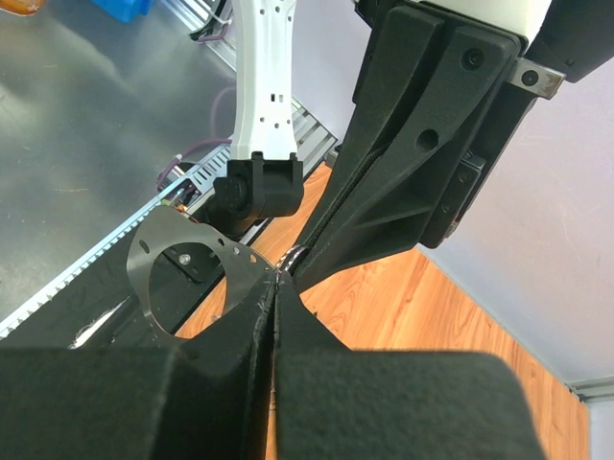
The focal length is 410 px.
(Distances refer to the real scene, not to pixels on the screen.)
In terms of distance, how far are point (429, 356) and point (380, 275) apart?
0.656 metres

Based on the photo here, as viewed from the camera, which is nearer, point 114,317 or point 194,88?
point 114,317

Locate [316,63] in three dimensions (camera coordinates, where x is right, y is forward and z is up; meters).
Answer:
(0.015, 0.706, 0.286)

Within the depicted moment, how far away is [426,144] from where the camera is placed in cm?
16.4

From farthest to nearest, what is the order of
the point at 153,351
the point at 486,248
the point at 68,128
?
the point at 486,248
the point at 68,128
the point at 153,351

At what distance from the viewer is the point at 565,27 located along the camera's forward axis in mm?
189

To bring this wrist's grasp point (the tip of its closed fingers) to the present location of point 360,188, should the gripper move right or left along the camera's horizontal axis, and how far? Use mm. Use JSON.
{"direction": "right", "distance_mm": 33}

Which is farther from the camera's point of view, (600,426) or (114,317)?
(600,426)

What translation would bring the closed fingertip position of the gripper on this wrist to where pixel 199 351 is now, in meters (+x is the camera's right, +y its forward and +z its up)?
(-0.009, -0.071, -0.004)

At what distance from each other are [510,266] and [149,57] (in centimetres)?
71.8

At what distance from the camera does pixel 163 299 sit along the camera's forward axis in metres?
0.471

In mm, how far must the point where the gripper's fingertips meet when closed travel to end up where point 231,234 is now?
398

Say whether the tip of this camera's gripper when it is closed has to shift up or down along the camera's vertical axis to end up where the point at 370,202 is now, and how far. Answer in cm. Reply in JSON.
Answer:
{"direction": "up", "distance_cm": 3.0}

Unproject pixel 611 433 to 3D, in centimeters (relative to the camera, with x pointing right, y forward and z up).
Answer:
(56.0, 77.5, -37.5)

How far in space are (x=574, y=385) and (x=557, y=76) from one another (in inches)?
36.16

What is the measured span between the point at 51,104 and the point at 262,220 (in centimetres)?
30.5

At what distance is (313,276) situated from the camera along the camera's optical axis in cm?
17.1

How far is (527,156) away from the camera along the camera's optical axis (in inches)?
25.32

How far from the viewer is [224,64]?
2.311ft

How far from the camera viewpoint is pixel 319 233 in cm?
16.9

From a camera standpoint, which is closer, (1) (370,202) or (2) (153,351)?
(2) (153,351)

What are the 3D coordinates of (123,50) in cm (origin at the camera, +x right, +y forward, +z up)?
(-27.4, 60.0, 26.8)

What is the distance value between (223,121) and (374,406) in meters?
0.653

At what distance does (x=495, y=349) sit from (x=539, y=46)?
0.673m

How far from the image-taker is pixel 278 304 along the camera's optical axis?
0.361 ft

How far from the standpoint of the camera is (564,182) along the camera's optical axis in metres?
0.642

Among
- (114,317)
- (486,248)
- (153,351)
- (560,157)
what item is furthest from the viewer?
(486,248)
